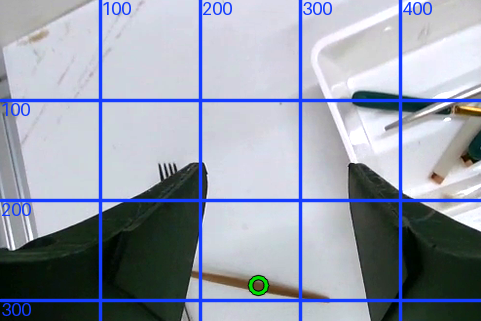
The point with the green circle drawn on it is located 24.6 centimeters from the end effector's fingertips.
